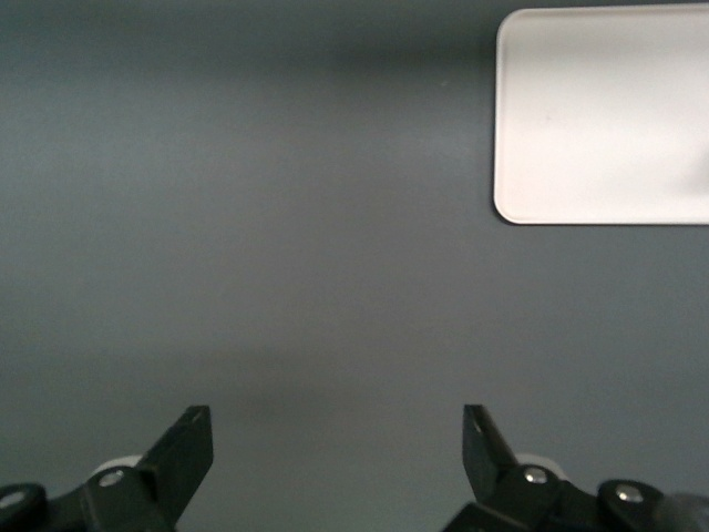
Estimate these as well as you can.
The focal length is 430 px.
<question>How far from the camera would you say the surface at x=390, y=130 is? (in inches) Number only.</question>
<answer>21.9</answer>
<question>How far away from the viewer does the surface at x=304, y=207 sit? (in inches) Number only.</question>
<answer>22.5</answer>
<question>What's the range from the camera to the surface at x=261, y=478? (in inches) Number only.</question>
<answer>24.2</answer>
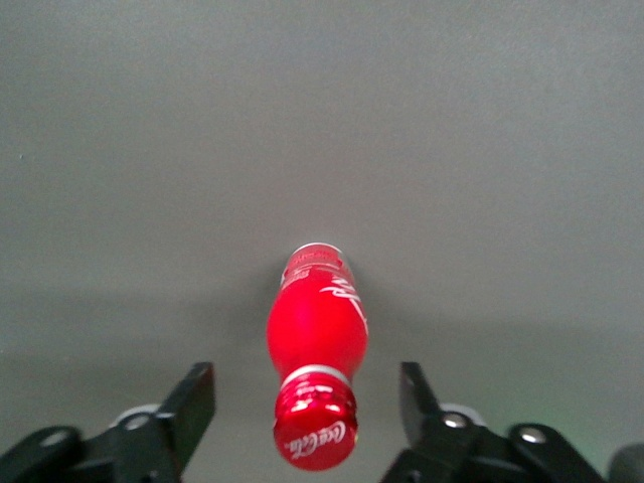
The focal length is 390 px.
<question>How far from the camera would you say the surface at x=115, y=298 is? (in inches) Number only.</question>
<answer>11.6</answer>
<question>How far away from the viewer does the surface at x=597, y=254 sit? (in inches) Number only.</question>
<answer>12.0</answer>
<question>What's the range from the camera to the surface at x=375, y=167? (in inches) Number only.</question>
<answer>11.1</answer>
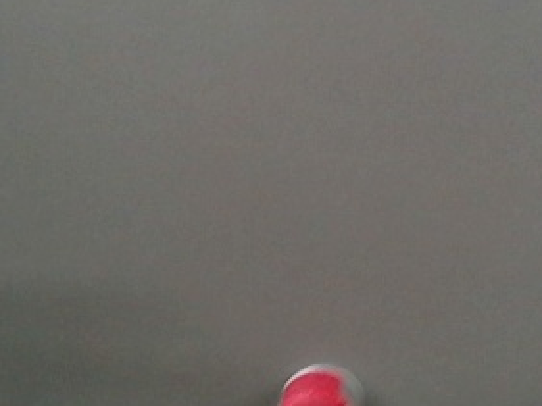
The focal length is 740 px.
<question>How far from the camera would you say the surface at x=68, y=99 is? (in inches) Number only.</question>
<answer>16.9</answer>
<question>How far away from the viewer does the surface at x=539, y=87 sit? (in inches) Number only.</question>
<answer>15.8</answer>
<question>What's the range from the camera to the surface at x=235, y=177? (in inches) Number only.</question>
<answer>16.9</answer>
